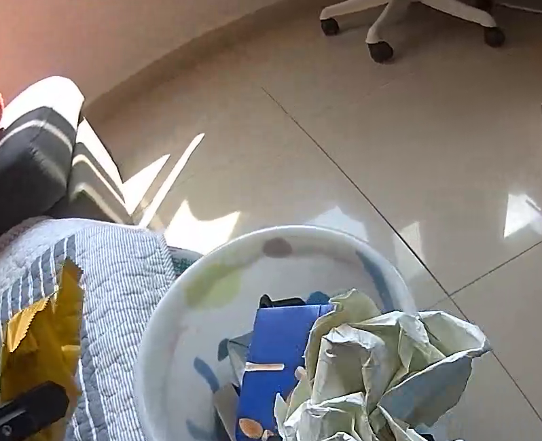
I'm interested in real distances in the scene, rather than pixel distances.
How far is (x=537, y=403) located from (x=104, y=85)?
167.6 cm

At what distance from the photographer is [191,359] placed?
30.3cm

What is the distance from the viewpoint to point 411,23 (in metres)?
1.198

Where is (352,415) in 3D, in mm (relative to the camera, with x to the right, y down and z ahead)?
(20, 48, 93)

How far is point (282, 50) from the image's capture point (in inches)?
51.97

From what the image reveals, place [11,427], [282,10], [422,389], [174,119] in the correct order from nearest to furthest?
[422,389]
[11,427]
[174,119]
[282,10]

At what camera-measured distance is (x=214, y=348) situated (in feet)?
1.051

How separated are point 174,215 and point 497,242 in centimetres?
64.8

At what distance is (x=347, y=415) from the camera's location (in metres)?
0.094

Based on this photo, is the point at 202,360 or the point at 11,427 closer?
the point at 11,427

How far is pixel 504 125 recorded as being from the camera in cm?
75.0

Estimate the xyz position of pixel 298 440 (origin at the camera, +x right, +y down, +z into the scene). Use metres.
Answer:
(0.006, 0.058, 0.100)

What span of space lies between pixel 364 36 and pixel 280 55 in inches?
10.50

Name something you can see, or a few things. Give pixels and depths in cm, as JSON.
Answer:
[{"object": "crumpled white paper wad", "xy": [383, 401], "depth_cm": 9.1}, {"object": "blue carton", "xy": [274, 367], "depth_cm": 25.0}]

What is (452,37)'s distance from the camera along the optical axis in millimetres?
1065

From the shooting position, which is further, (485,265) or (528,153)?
(528,153)

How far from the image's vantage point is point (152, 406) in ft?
0.804

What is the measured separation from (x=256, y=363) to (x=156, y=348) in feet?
0.244
